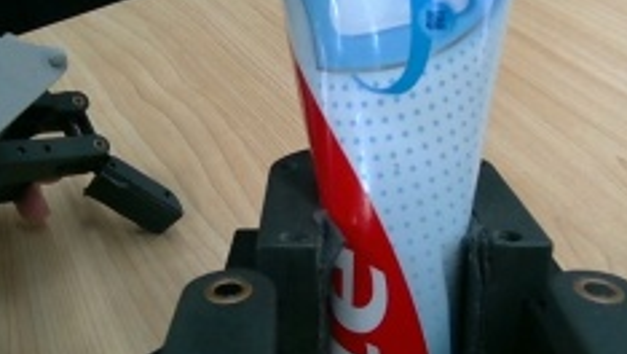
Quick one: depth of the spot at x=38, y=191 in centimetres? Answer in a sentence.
The estimated depth of the spot at x=38, y=191 from the camera is 26.3 cm.
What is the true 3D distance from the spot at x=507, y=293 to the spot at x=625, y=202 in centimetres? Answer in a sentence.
A string stretched from the spot at x=507, y=293 to the spot at x=625, y=202 would measure 22.7 cm.
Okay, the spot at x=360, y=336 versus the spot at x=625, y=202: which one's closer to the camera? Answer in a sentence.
Comparing the spot at x=360, y=336 with the spot at x=625, y=202, the nearer to the camera is the spot at x=360, y=336.
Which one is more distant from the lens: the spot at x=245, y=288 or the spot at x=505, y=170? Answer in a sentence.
Comparing the spot at x=505, y=170 and the spot at x=245, y=288, the more distant object is the spot at x=505, y=170.
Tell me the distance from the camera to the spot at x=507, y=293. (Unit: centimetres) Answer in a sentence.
The range from the camera to the spot at x=507, y=293 is 7.6 cm.
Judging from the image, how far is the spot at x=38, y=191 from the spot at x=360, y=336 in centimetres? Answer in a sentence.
The real-world distance between the spot at x=38, y=191 and the spot at x=360, y=336 is approximately 22.4 cm.
